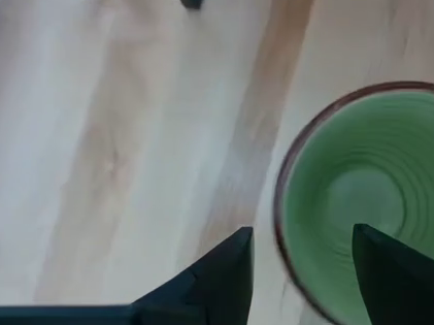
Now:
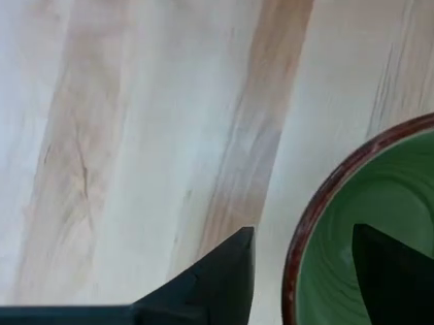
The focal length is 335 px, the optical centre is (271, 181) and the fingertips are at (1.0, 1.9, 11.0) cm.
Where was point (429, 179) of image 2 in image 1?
[398, 163]
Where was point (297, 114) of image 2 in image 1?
[292, 112]
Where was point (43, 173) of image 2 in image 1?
[79, 162]
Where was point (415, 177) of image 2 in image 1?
[388, 161]
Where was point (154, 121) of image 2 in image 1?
[173, 118]
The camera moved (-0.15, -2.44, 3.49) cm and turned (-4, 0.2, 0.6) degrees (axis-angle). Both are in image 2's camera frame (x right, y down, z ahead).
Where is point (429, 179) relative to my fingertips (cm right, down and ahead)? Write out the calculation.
Match in image 1: (398, 163)
Lens distortion: small
Corrected for the turn = (398, 163) rotated by (4, -0.2, -0.6) degrees = (397, 138)
Parallax in y = 138 - 179 = -41 px
Pixels from centre = 138 - 181 = -43 px
Depth = (focal length · move down - pixels from centre · move ahead) / parallax = (335 · (-2.44) - (-43) · 3.49) / (-41) = (-817.4 - (-150.07)) / (-41) = -667.33 / (-41) = 16.3 cm
Right of the camera = (x - centre x) · depth / focal length = (429 - 271) · 16.3 / 335 = 7.7 cm
Down from the camera = (y - centre y) · depth / focal length = (179 - 181) · 16.3 / 335 = -0.1 cm
From the fingertips = (right, down, depth) - fingertips = (7.7, -0.1, 16.3) - (1.0, 1.9, 11.0) = (6.7, -2.0, 5.3) cm
If I closed now, would that point be between the fingertips? no
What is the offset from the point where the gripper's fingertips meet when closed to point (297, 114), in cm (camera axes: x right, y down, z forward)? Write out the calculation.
Match in image 1: (292, 112)
Lens distortion: small
Corrected for the turn = (292, 112) rotated by (4, -0.2, -0.6) degrees = (290, 87)
Parallax in y = 87 - 114 = -27 px
Pixels from centre = 87 - 181 = -94 px
Depth = (focal length · move down - pixels from centre · move ahead) / parallax = (335 · (-2.44) - (-94) · 3.49) / (-27) = (-817.4 - (-328.06)) / (-27) = -489.34 / (-27) = 18.1 cm
Right of the camera = (x - centre x) · depth / focal length = (297 - 271) · 18.1 / 335 = 1.4 cm
Down from the camera = (y - centre y) · depth / focal length = (114 - 181) · 18.1 / 335 = -3.6 cm
From the fingertips = (right, down, depth) - fingertips = (1.4, -3.6, 18.1) - (1.0, 1.9, 11.0) = (0.4, -5.5, 7.1) cm
If I closed now, would that point be between the fingertips? no
